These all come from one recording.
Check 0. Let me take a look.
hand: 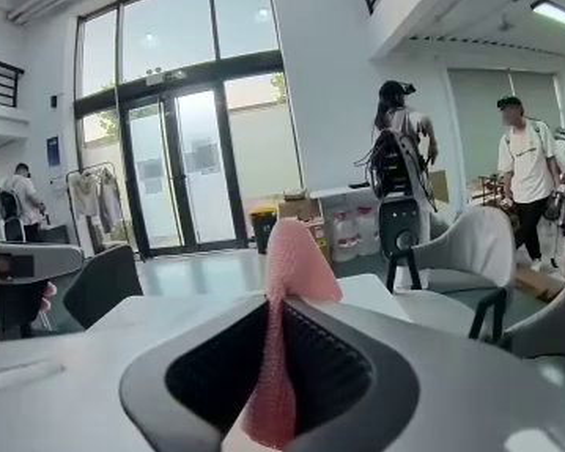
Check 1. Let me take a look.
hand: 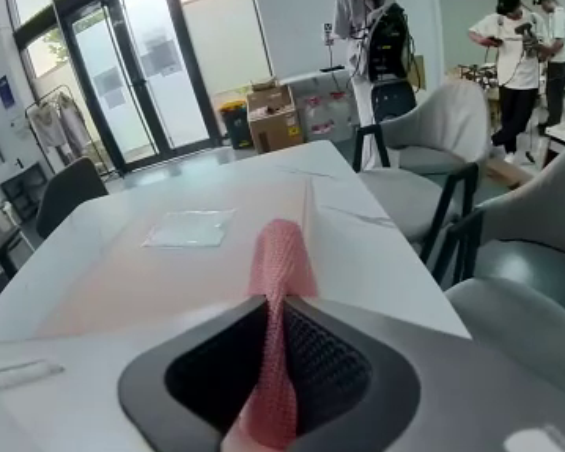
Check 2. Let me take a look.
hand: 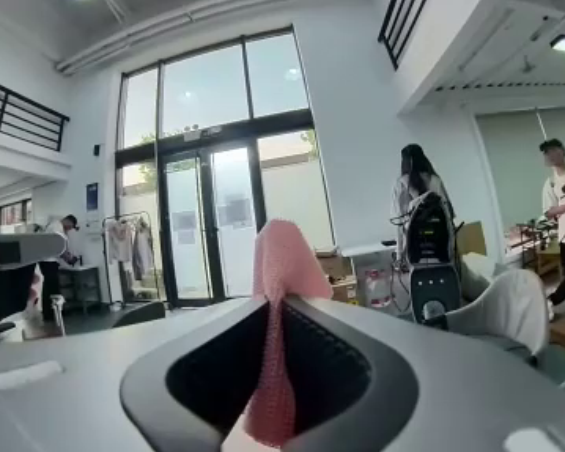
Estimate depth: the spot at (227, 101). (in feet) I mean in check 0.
9.4 feet.
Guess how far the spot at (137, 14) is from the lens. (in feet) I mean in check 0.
8.1 feet.
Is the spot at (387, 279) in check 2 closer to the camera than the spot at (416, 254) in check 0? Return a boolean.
False
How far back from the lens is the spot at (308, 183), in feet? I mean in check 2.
10.4 feet.
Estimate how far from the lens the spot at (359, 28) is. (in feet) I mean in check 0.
7.6 feet.
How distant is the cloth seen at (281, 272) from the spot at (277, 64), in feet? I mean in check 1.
9.1 feet.
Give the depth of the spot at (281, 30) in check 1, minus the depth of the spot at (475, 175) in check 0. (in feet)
-2.7 feet.
